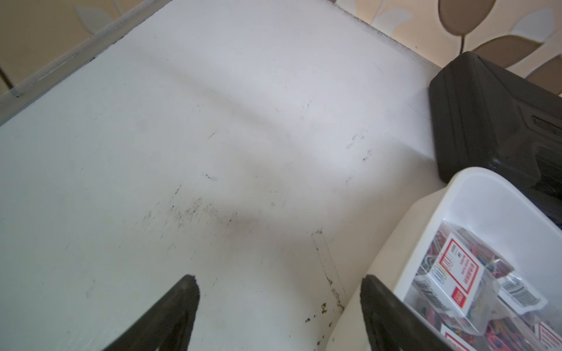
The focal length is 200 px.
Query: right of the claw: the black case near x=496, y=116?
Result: yep
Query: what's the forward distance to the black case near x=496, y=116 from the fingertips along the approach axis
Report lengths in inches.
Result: 7.0 inches
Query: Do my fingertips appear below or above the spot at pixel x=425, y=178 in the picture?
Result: below
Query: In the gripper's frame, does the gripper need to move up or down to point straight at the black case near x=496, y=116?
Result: up
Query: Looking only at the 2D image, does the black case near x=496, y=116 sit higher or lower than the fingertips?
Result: higher
